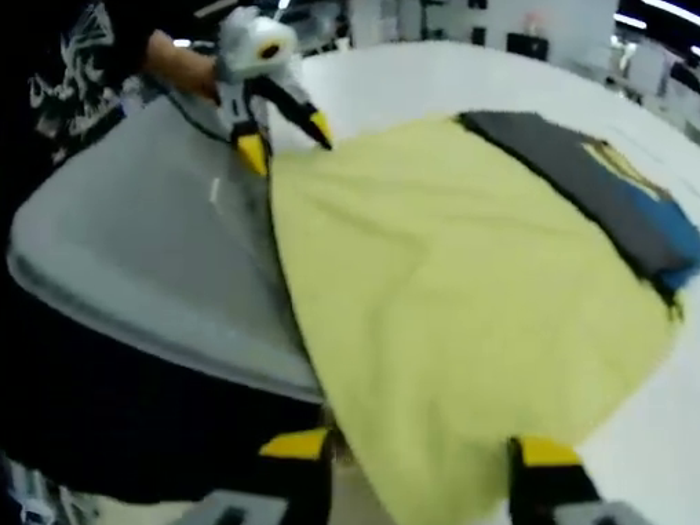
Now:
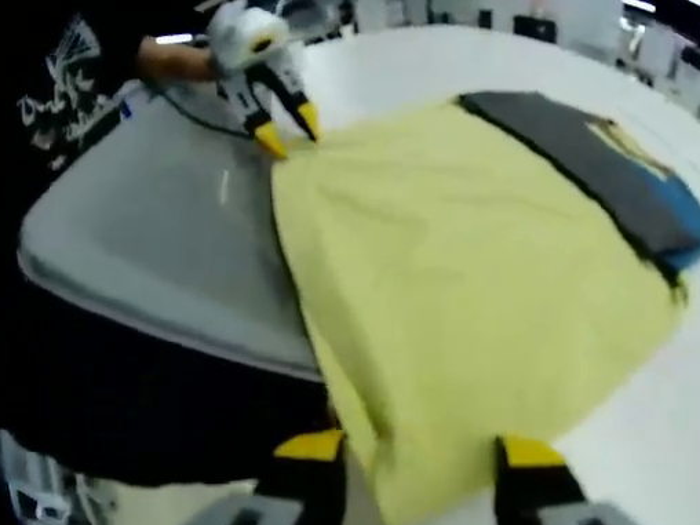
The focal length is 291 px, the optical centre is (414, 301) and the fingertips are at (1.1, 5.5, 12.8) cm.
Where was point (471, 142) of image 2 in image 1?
[471, 160]
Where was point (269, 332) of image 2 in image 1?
[264, 346]
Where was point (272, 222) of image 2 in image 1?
[271, 236]
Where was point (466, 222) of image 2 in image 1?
[469, 240]
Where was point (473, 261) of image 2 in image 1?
[477, 279]
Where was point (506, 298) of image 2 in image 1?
[511, 317]
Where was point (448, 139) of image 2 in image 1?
[447, 156]
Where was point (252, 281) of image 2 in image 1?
[248, 295]
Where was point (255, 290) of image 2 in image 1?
[251, 304]
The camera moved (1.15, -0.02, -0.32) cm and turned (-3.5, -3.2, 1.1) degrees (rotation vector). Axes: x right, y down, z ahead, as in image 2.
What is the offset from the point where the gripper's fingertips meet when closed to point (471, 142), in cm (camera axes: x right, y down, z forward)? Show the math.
Match in image 1: (471, 160)
Lens distortion: too large to triangulate
Depth ≈ 24.5 cm
Right of the camera ≈ 5.5 cm
Down from the camera ≈ -15.3 cm
Offset = (right, down, depth) - fingertips = (5.5, -15.3, 24.5) - (1.1, 5.5, 12.8) = (4.4, -20.8, 11.7) cm
Would the fingertips close on that exact spot? no
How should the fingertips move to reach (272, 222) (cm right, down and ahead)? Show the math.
Match in image 1: (271, 236)
Lens distortion: too large to triangulate
Depth ≈ 21.8 cm
Right of the camera ≈ -12.1 cm
Down from the camera ≈ -6.7 cm
Offset = (right, down, depth) - fingertips = (-12.1, -6.7, 21.8) - (1.1, 5.5, 12.8) = (-13.2, -12.2, 9.0) cm
Would the fingertips close on that exact spot? no
